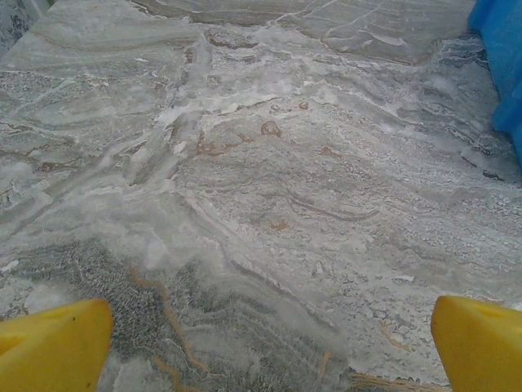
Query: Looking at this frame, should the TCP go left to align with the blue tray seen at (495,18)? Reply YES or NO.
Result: NO
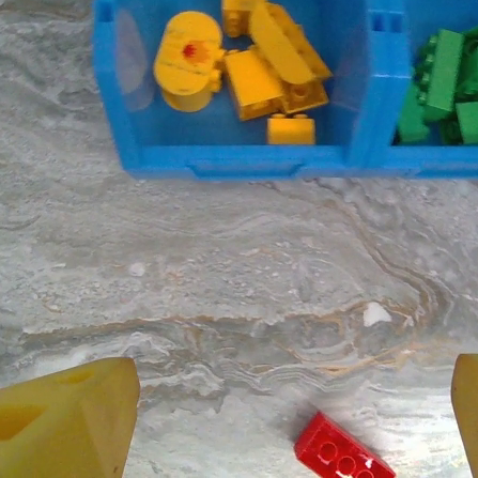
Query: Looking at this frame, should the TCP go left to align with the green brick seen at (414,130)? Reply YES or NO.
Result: NO
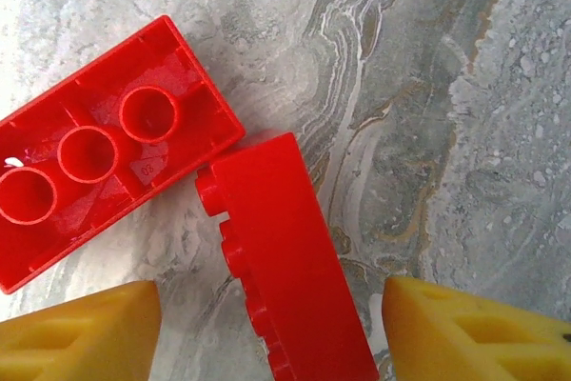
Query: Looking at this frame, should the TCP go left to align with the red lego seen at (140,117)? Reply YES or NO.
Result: YES
